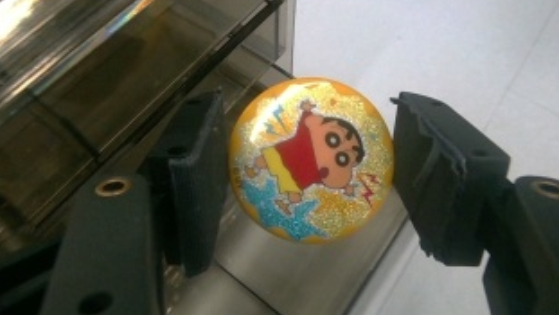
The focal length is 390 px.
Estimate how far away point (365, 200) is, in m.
0.100
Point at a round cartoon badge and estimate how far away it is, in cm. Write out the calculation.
Position in the image: (311, 143)
Opposite edges: (310, 78), (310, 242)
Size in the image = 242 - 78 = 164 px
Physical size ~ 4.3 cm
Depth = focal length * physical size / size in the image = 390 * 4.3 / 164 = 10.2 cm
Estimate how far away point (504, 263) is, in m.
0.074
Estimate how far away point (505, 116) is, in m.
0.185
